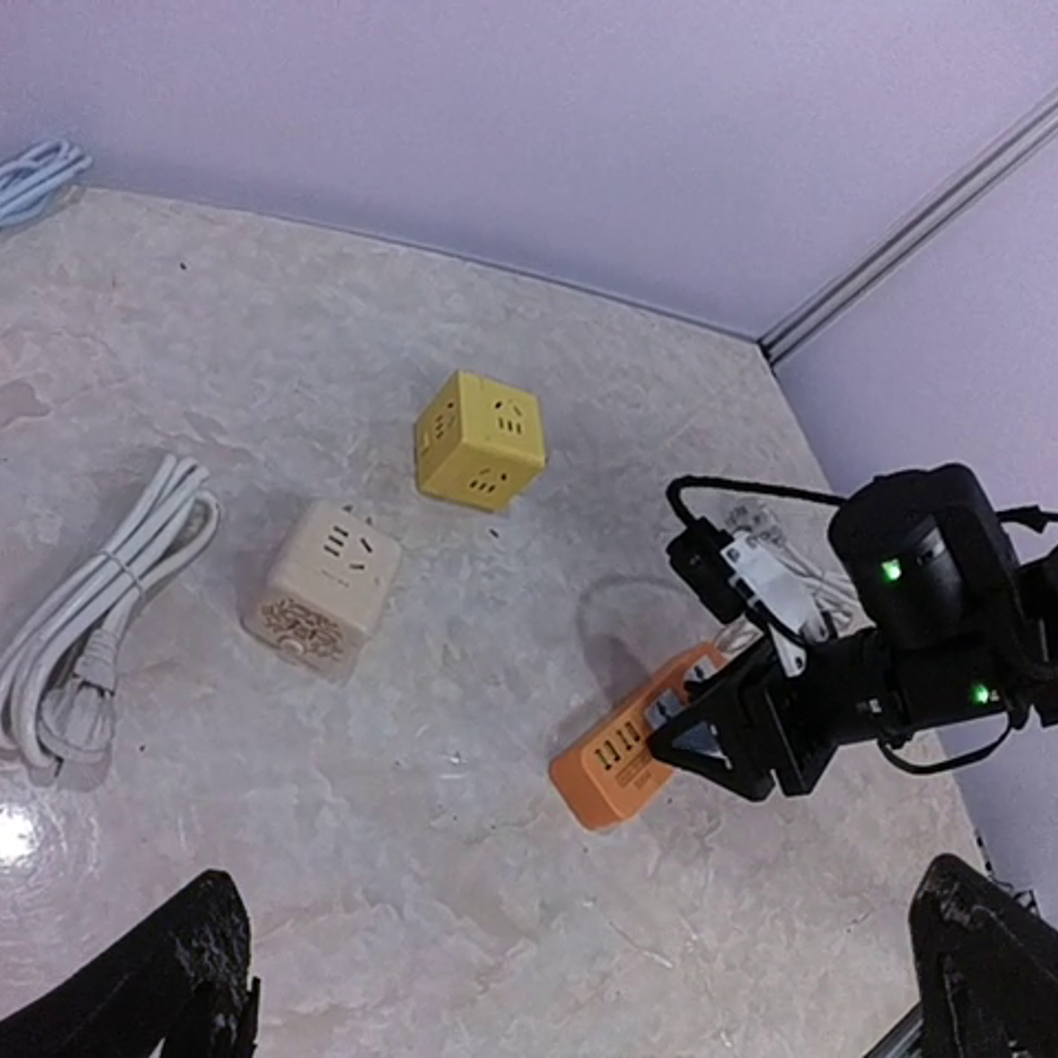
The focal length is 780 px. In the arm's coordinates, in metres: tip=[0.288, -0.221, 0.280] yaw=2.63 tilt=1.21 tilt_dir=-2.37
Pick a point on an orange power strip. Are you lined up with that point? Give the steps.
Orange power strip: at (607, 776)
Going straight down, the gripper lands at: (198, 971)
Offset right in the image ≈ 0.197 m
Offset up in the image ≈ 0.129 m
Image right, in the arm's axes = (cos(yaw), sin(yaw)) = (cos(2.63), sin(2.63)) = (-0.872, 0.490)
Image up, in the arm's axes = (-sin(yaw), cos(yaw)) = (-0.490, -0.872)
Move = offset right × image right + offset up × image up = 0.197 × (-0.872, 0.490) + 0.129 × (-0.490, -0.872) = (-0.235, -0.016) m
Target = tip + move = (0.288, -0.221) + (-0.235, -0.016) = (0.053, -0.237) m
Length of the move = √((-0.235)² + (-0.016)²) = 0.236 m
Lined up (within 0.02 m)? 0.236 ≥ 0.02, so no
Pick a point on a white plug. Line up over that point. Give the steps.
White plug: at (318, 605)
Going straight down, the gripper lands at: (198, 971)
Offset right in the image ≈ 0.015 m
Offset up in the image ≈ 0.163 m
Image right, in the arm's axes = (cos(yaw), sin(yaw)) = (cos(2.63), sin(2.63)) = (-0.872, 0.490)
Image up, in the arm's axes = (-sin(yaw), cos(yaw)) = (-0.490, -0.872)
Move = offset right × image right + offset up × image up = 0.015 × (-0.872, 0.490) + 0.163 × (-0.490, -0.872) = (-0.093, -0.135) m
Target = tip + move = (0.288, -0.221) + (-0.093, -0.135) = (0.195, -0.356) m
Length of the move = √((-0.093)² + (-0.135)²) = 0.164 m
Already lined up (within 0.02 m)? 0.164 ≥ 0.02, so no
